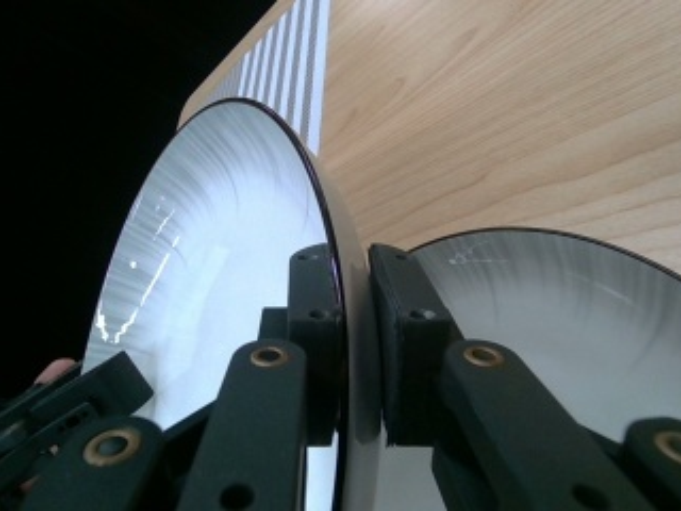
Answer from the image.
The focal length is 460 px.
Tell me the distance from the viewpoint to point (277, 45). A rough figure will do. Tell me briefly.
Point (277, 45) sits 46 cm from the camera.
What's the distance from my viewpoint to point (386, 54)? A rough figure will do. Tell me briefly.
The distance from the camera to point (386, 54) is 31 cm.
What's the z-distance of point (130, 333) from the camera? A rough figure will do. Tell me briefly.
Along the camera's viewing axis, point (130, 333) is 23 cm out.
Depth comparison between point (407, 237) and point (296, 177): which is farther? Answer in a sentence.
In terms of distance to the camera, between point (407, 237) and point (296, 177) the larger belongs to point (407, 237).
